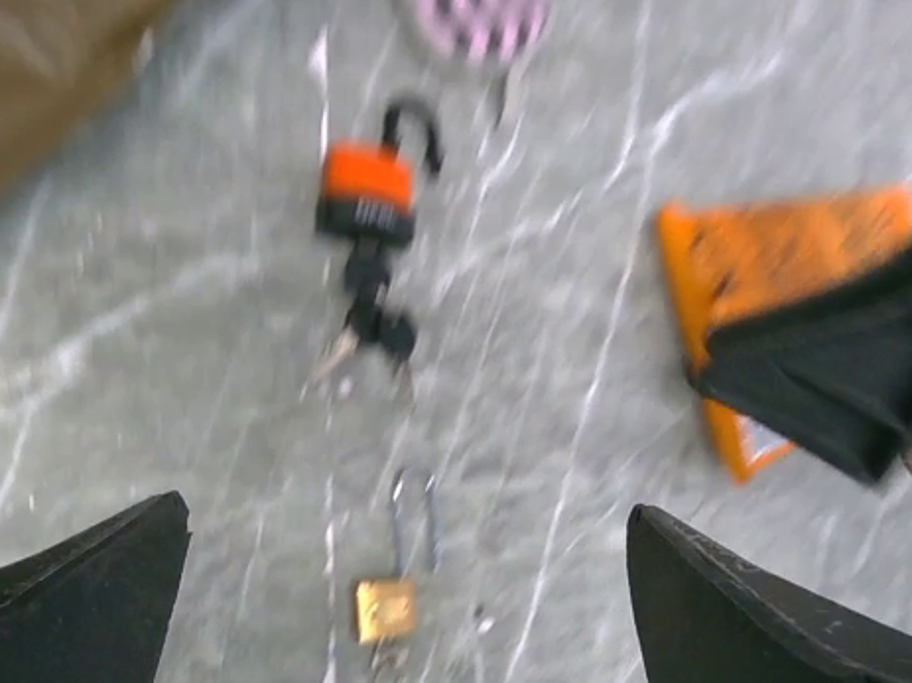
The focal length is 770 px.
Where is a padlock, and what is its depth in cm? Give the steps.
Pixel: (367, 182)
Opposite edges: (328, 152), (412, 180)
Size in pixels = sqrt((412 - 328)^2 + (180 - 152)^2) = 89 px
Real size: about 4.2 cm
Distance from the camera = focal length * real size / size in pixels = 770 * 4.2 / 89 = 36.3 cm
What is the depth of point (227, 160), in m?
0.353
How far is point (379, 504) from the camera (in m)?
0.376
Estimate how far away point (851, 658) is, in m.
0.078
